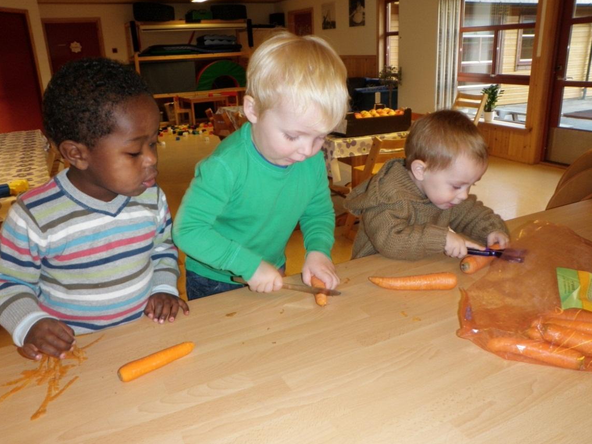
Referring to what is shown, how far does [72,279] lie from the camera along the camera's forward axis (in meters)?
1.00

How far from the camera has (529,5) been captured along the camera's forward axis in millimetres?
5490

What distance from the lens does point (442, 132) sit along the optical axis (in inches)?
48.7

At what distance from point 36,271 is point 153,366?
1.24 feet

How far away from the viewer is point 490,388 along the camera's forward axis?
71cm

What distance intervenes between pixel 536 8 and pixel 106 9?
8.11 meters

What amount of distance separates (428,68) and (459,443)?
22.6 feet

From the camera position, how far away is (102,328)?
3.56 feet

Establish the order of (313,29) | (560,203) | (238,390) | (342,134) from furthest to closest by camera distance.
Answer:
(313,29) > (342,134) > (560,203) > (238,390)

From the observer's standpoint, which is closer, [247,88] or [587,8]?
[247,88]

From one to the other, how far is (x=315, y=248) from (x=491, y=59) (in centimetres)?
594

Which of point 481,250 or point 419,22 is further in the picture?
point 419,22

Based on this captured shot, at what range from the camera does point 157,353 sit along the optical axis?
0.78 meters

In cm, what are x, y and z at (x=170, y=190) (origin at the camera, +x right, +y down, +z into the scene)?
(-137, -34, 498)

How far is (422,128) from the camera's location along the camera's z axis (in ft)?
4.22

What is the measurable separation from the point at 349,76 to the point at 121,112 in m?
8.20

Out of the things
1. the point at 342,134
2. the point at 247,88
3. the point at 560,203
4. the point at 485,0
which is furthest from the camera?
the point at 485,0

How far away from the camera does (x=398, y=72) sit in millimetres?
7160

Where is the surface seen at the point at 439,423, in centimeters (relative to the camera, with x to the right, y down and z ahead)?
(20, 29, 64)

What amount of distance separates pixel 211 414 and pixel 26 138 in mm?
3650

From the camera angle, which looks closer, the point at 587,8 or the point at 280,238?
the point at 280,238

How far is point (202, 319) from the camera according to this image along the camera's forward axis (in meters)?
0.91

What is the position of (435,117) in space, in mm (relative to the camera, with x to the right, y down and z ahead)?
(399, -300, 1294)
